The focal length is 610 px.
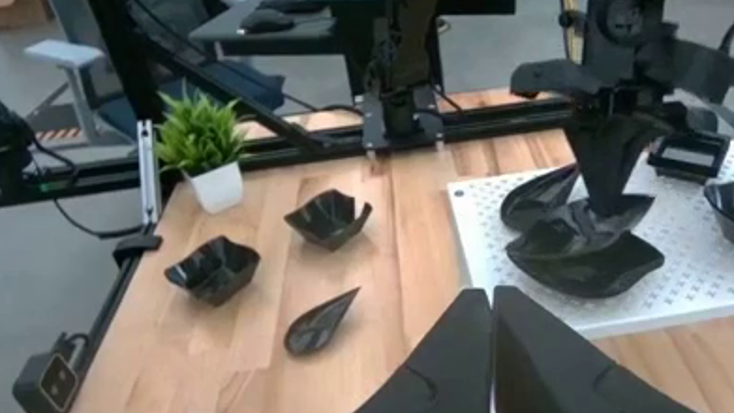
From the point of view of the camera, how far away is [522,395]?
7.9 centimetres

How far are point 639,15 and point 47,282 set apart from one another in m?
2.266

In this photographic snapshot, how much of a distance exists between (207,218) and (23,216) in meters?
2.139

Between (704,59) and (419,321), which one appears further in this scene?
(419,321)

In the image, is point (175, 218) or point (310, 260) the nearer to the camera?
point (310, 260)

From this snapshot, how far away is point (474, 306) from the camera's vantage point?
0.094 meters

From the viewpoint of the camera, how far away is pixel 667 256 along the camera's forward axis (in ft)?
1.494

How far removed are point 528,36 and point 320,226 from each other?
118.84 inches

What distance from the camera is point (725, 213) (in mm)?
433

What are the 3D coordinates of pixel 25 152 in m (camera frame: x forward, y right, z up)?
(0.980, -0.512, 0.081)

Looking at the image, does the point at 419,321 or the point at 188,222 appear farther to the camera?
the point at 188,222

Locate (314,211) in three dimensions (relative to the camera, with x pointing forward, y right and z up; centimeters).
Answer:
(77.6, -6.3, -0.6)

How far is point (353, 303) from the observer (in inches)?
26.54

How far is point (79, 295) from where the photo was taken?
7.033 feet

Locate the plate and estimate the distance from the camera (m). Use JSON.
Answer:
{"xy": [588, 263], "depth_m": 0.425}

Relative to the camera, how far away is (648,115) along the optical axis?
0.433m

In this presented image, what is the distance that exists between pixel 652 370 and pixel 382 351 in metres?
0.255

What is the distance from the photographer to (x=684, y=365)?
1.724ft
